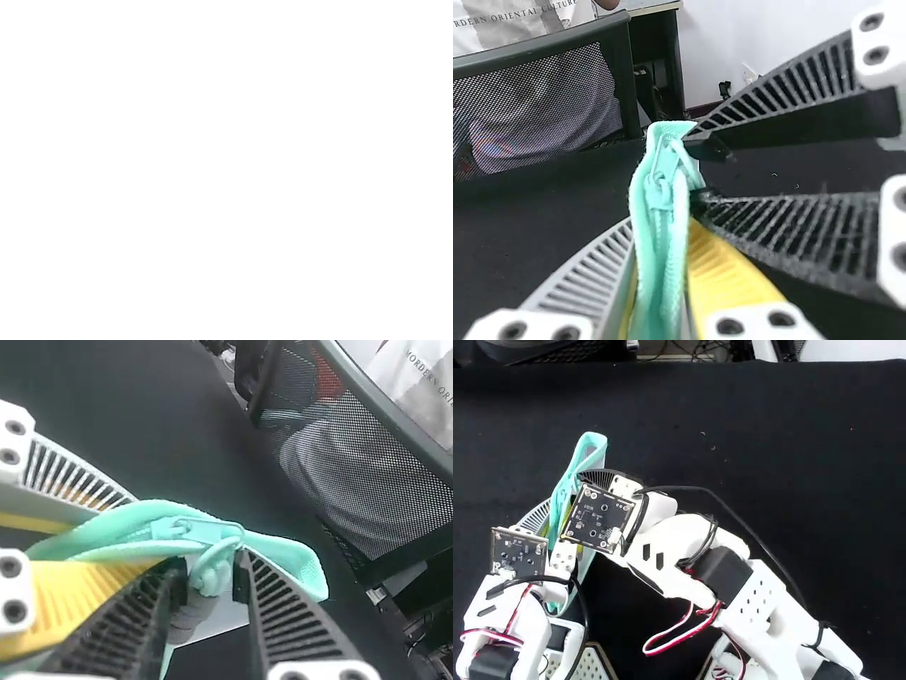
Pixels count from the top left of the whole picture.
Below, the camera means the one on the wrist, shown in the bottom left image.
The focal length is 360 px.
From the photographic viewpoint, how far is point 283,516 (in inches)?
20.92

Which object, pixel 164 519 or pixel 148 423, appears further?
pixel 148 423

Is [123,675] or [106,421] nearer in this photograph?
[123,675]

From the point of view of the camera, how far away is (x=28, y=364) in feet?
1.517

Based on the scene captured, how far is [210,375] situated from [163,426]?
0.211m

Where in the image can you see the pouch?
[285, 554]

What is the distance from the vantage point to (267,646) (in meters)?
0.086

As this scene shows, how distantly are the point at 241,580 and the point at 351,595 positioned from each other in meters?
0.426

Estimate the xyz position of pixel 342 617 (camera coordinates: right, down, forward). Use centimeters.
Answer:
(14.8, 13.7, 46.8)

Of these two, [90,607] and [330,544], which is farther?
[330,544]

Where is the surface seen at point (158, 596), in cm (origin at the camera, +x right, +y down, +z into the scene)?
(-1.9, 2.5, 10.3)

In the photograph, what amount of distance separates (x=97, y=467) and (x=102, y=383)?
0.162 meters

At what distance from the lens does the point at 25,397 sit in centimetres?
42.8

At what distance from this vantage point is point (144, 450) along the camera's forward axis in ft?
1.547

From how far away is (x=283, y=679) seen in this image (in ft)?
0.247

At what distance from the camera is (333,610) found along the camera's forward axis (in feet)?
1.534

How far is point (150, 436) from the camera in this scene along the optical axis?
1.620 feet

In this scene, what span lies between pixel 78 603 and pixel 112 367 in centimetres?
51.8
